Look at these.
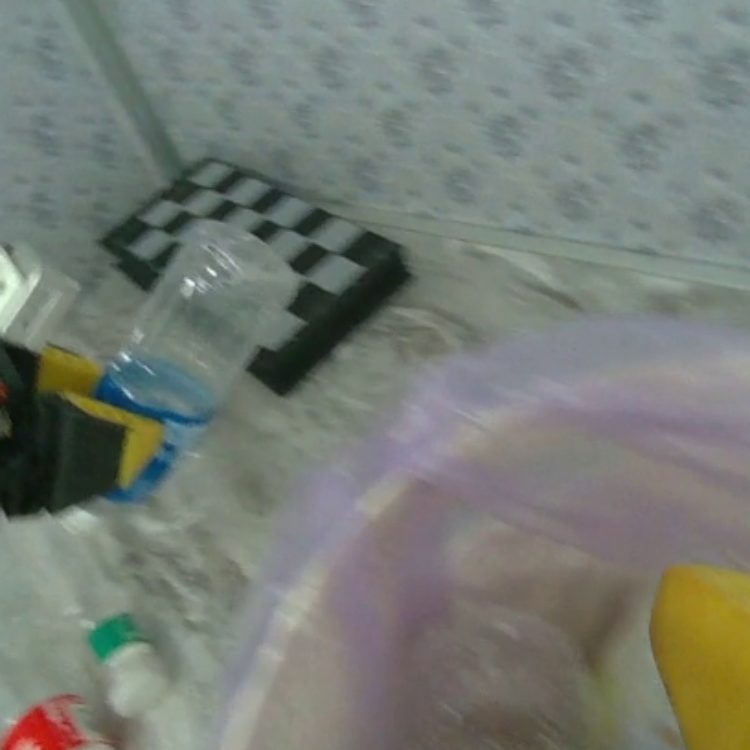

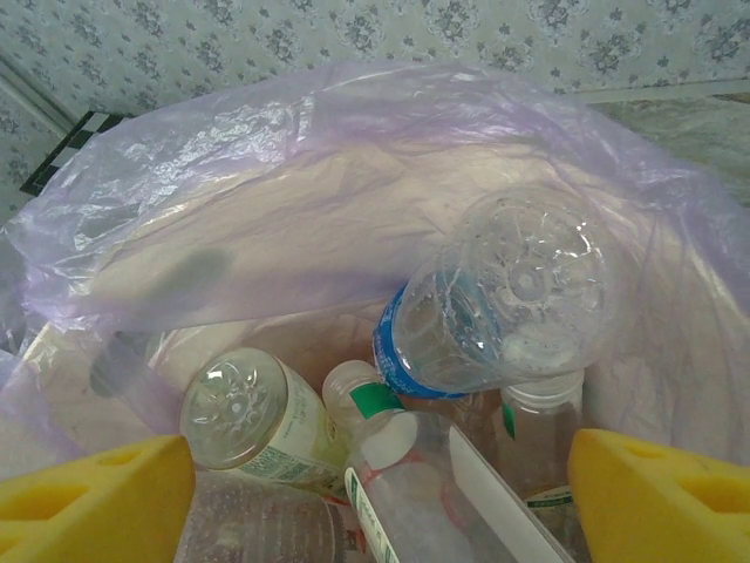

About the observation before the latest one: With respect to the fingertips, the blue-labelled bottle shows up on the left side of the frame.
